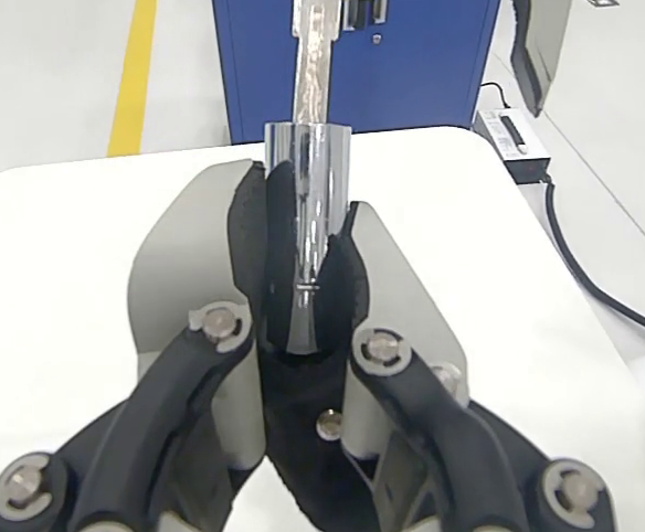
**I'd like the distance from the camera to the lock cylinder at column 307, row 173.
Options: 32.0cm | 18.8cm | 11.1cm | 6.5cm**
11.1cm

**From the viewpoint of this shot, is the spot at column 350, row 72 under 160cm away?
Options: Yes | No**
Yes

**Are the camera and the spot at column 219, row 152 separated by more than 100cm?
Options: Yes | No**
No

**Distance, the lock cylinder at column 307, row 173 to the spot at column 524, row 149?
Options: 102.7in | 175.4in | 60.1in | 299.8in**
60.1in

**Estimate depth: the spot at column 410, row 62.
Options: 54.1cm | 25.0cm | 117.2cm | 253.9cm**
117.2cm

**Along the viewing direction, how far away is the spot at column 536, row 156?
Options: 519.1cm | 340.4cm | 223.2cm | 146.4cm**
146.4cm

